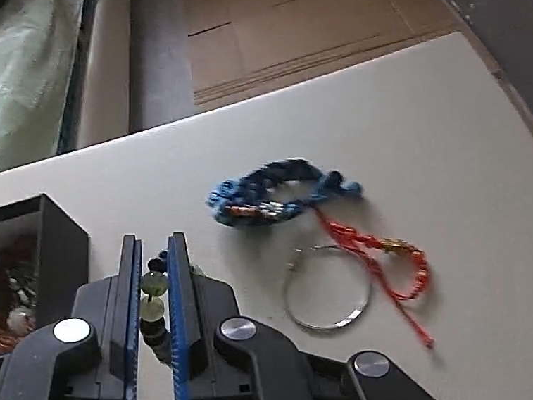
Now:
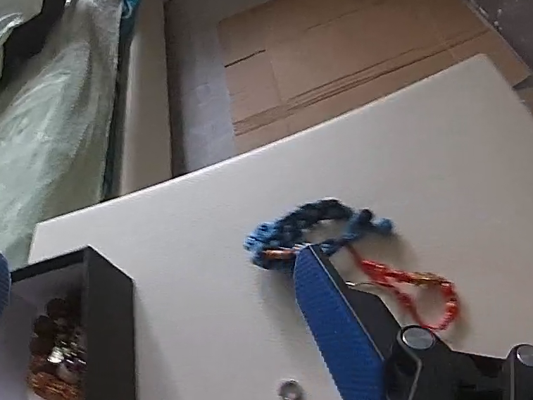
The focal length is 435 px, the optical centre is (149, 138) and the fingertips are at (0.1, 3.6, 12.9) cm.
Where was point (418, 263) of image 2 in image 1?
[387, 229]
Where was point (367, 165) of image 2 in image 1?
[337, 129]
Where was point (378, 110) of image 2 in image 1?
[349, 77]
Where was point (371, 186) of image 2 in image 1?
[341, 150]
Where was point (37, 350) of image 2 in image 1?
out of view
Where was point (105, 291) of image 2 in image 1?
[59, 243]
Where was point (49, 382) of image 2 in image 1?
out of view
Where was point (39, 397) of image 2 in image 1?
out of view
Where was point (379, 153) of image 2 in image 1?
[351, 118]
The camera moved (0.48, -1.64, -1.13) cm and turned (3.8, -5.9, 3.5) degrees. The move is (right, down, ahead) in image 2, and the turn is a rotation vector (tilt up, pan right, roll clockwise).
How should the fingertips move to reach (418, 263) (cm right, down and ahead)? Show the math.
In image 1: (387, 229)
Lens distortion: too large to triangulate
Depth: about 21.6 cm
Right of the camera: about 16.1 cm
Down from the camera: about 7.5 cm
From the fingertips = (right, down, depth) - fingertips = (16.1, 7.5, 21.6) - (0.1, 3.6, 12.9) = (16.0, 3.9, 8.7) cm
If I closed now, would that point be between the fingertips? no
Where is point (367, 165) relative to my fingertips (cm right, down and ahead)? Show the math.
In image 1: (337, 129)
Lens distortion: too large to triangulate
Depth: about 27.9 cm
Right of the camera: about 15.4 cm
Down from the camera: about 2.0 cm
From the fingertips = (right, down, depth) - fingertips = (15.4, 2.0, 27.9) - (0.1, 3.6, 12.9) = (15.3, -1.6, 15.0) cm
If I closed now, would that point be between the fingertips? no
